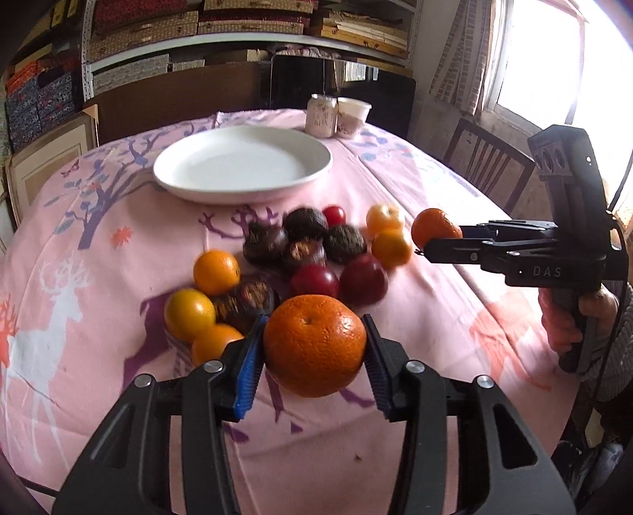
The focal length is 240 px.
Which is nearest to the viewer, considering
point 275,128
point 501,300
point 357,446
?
point 357,446

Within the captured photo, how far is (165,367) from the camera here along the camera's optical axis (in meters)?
0.14

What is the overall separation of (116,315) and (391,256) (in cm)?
25.4

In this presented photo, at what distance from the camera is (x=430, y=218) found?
169mm

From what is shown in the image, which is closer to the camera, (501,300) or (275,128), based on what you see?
(501,300)

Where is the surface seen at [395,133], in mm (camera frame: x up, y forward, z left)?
(839, 1385, -542)

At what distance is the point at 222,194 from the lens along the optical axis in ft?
0.75

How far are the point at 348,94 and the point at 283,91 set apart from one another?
382 mm

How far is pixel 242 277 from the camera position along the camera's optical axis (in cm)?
20.4

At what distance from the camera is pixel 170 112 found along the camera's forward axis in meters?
0.83

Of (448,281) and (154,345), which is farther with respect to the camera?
(448,281)

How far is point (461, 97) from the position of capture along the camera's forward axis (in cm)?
97.0

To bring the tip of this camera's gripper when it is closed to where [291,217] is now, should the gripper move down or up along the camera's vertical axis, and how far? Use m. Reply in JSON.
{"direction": "up", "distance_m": 0.074}

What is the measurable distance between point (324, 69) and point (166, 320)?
1.30 meters

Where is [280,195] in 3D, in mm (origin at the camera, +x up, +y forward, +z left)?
(72, 262, 37)

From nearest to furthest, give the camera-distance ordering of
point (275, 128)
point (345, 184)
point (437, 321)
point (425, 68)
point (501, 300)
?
point (437, 321), point (501, 300), point (345, 184), point (275, 128), point (425, 68)

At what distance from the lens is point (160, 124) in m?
0.84

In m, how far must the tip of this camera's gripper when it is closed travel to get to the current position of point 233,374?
0.06

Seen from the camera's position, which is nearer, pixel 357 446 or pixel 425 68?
pixel 357 446

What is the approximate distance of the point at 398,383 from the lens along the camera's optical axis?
7.1 centimetres

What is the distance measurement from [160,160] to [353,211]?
0.918 ft

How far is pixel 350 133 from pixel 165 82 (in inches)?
37.61

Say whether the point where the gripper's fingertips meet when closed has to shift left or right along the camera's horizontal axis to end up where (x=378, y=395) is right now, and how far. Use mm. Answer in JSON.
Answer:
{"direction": "right", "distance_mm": 24}

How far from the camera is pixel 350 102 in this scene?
0.46 m

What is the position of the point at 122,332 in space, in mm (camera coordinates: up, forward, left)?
(-58, 146, 155)

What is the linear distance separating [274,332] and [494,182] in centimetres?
99.6

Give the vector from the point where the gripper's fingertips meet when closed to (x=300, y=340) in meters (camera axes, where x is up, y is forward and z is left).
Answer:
(0.004, -0.039, 0.005)
